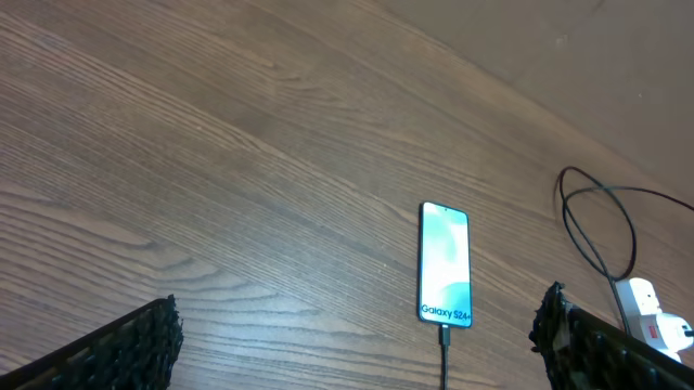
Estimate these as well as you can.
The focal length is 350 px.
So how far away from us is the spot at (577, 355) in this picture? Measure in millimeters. 78mm.
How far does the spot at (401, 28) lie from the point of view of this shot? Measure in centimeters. Its depth is about 62.1cm.
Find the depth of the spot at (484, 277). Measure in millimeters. The depth is 481mm.
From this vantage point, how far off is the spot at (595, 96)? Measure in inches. It's about 26.1in away.
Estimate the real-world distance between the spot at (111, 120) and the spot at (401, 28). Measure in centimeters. The distance is about 48.0cm.
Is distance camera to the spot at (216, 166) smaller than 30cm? no
